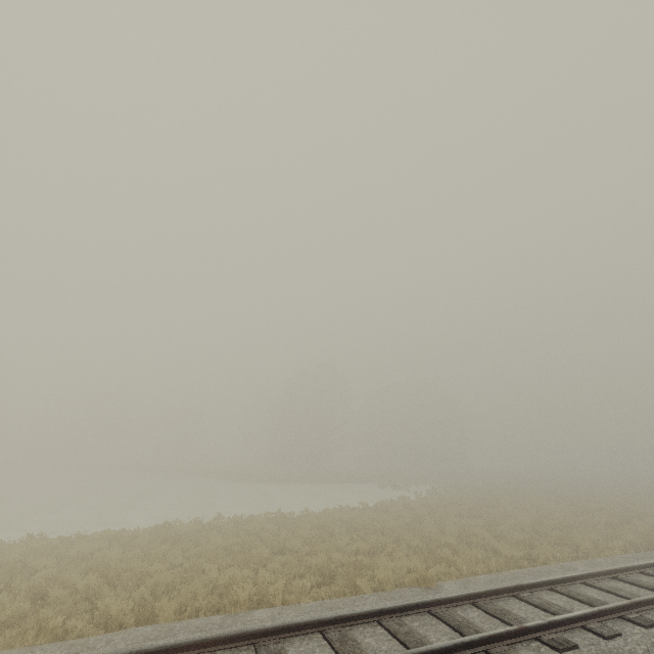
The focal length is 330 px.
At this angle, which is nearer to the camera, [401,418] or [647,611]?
[647,611]

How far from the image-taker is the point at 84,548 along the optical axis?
11469 millimetres

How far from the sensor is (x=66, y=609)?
7.49 m

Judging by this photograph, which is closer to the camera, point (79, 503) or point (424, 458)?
point (79, 503)

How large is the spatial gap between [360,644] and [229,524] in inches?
452

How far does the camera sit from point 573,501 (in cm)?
2445

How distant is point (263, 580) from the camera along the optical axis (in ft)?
31.1

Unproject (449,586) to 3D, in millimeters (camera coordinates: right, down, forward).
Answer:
(3282, 6963, 8789)

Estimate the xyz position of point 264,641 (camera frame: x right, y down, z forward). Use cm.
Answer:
(-111, 554, 577)

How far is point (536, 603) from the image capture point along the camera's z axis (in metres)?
7.36

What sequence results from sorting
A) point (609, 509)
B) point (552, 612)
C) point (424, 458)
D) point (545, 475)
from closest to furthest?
point (552, 612), point (609, 509), point (545, 475), point (424, 458)

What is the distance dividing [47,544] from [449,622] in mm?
14444

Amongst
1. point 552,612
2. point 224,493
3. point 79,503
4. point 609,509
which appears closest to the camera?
point 552,612

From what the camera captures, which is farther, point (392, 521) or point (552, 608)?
point (392, 521)

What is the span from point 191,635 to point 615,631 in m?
8.07

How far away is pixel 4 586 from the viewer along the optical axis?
8844 mm

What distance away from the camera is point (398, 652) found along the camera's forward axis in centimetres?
521

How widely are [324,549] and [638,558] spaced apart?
10862mm

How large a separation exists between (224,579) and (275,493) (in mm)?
26688

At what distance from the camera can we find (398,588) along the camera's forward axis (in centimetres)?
923
